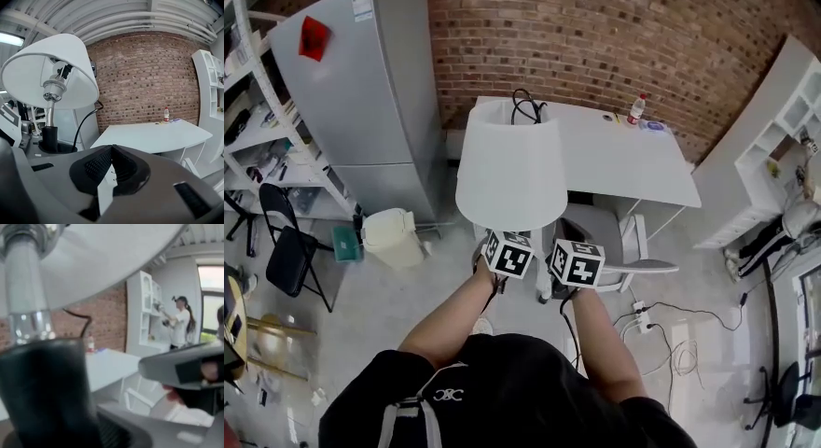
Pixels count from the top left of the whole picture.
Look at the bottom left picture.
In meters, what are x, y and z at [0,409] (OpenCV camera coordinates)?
(-0.468, 0.320, 0.206)

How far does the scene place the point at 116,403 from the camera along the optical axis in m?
0.829

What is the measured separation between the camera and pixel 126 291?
1876mm

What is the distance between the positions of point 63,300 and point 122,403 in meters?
0.988

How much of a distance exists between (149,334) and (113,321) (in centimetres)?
118.8

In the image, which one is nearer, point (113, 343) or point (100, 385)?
point (100, 385)

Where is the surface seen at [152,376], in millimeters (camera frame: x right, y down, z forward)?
(54, 49, 128)

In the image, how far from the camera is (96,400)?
103.5cm

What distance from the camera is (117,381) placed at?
32.62 inches

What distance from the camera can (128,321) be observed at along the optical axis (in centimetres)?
184.8

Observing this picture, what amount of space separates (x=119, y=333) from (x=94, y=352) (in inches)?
30.33

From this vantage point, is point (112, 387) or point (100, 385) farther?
point (112, 387)

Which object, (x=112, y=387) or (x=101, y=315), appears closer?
(x=112, y=387)

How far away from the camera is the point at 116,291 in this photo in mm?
1686

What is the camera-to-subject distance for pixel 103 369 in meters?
0.771

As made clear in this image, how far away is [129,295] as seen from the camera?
5.876 ft

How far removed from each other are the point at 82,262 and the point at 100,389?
107.8 centimetres

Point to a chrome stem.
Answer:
(22,282)
